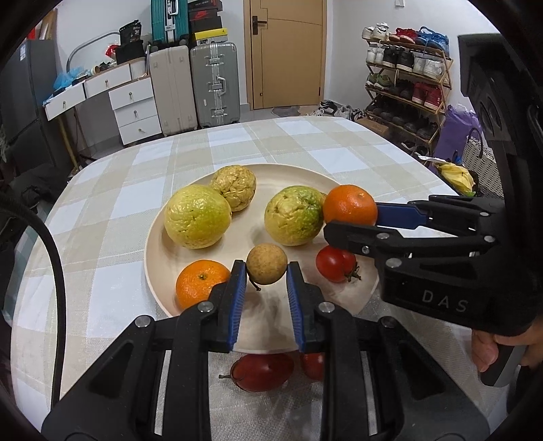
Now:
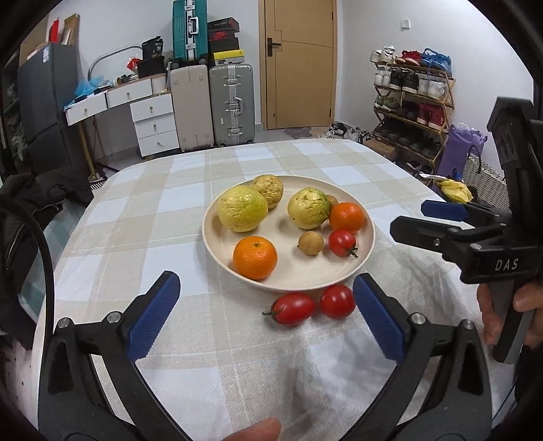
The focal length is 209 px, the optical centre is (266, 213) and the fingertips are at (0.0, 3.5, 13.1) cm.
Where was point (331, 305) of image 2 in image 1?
[315, 367]
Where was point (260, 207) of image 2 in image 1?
[217, 217]
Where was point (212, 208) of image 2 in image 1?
[161, 216]
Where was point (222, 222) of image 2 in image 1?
[170, 237]
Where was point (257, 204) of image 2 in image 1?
[213, 212]
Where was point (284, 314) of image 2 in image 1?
[246, 381]
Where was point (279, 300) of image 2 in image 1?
[239, 363]
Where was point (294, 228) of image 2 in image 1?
[270, 239]
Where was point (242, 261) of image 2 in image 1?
[183, 297]
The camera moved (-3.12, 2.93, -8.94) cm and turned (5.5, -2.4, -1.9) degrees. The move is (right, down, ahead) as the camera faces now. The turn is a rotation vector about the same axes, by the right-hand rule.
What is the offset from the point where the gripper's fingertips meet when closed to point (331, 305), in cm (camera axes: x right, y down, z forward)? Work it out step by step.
Same point in image 1: (315, 367)
Lens distortion: too large to triangulate
Depth: about 19.3 cm
Right of the camera: about 6.7 cm
Down from the camera: about 9.5 cm
From the fingertips = (right, down, depth) - fingertips = (6.7, 9.5, 19.3) - (0.0, 3.5, 13.1) = (6.7, 6.0, 6.2) cm
Between the fingers? no
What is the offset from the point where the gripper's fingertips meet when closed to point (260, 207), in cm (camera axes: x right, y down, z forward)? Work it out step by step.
Same point in image 1: (217, 217)
Lens distortion: small
With the camera's turn undone = (217, 217) rotated by (-5.5, 2.4, 1.9) degrees = (225, 236)
Disparity in x = 225 - 260 = -35 px
Pixels from centre = 225 - 266 = -41 px
Depth = (focal length * move right - pixels from centre * move ahead) / disparity = (209 * (-3.12) - (-41) * (-8.94)) / (-35) = (-652.08 - 366.54) / (-35) = -1018.62 / (-35) = 29.1 cm
Right of the camera: about -0.9 cm
Down from the camera: about -0.7 cm
From the fingertips = (right, down, depth) - fingertips = (-0.9, -0.7, 29.1) - (0.0, 3.5, 13.1) = (-0.9, -4.2, 16.0) cm
Between the fingers? no
